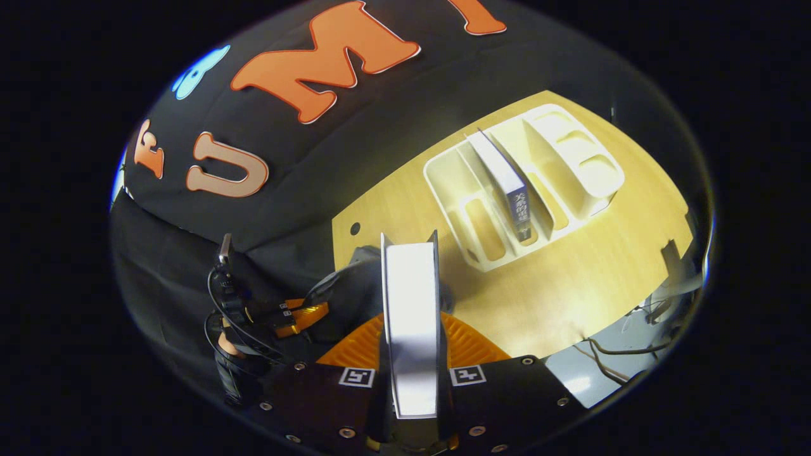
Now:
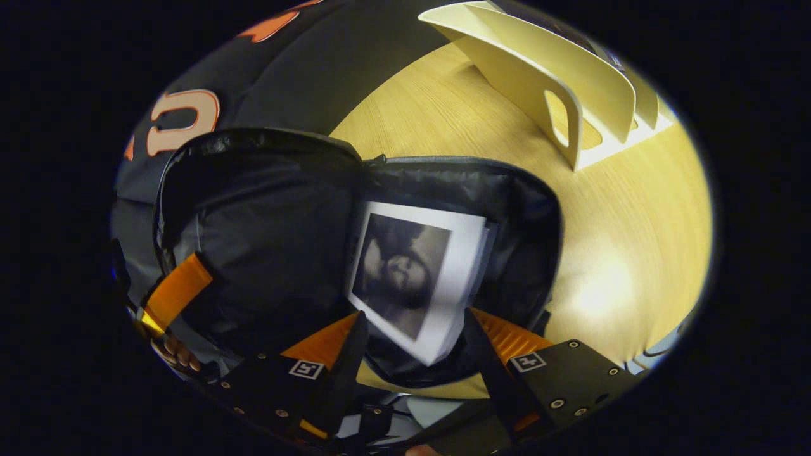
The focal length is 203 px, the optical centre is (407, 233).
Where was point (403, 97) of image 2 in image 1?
[404, 198]
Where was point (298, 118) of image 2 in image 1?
[326, 194]
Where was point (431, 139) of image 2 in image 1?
[417, 238]
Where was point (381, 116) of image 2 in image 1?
[388, 209]
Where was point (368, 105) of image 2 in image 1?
[378, 193]
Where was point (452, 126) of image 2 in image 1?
[429, 233]
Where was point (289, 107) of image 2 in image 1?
[322, 186]
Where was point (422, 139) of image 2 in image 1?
[412, 236]
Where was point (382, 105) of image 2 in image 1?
[388, 198]
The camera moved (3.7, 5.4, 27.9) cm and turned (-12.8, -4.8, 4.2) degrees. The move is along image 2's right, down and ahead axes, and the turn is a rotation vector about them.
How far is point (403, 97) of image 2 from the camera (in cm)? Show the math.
In image 1: (404, 198)
Lens distortion: too large to triangulate
Estimated depth ~ 34.7 cm
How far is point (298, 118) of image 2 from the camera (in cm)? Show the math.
In image 1: (326, 194)
Lens distortion: too large to triangulate
Estimated depth ~ 41.6 cm
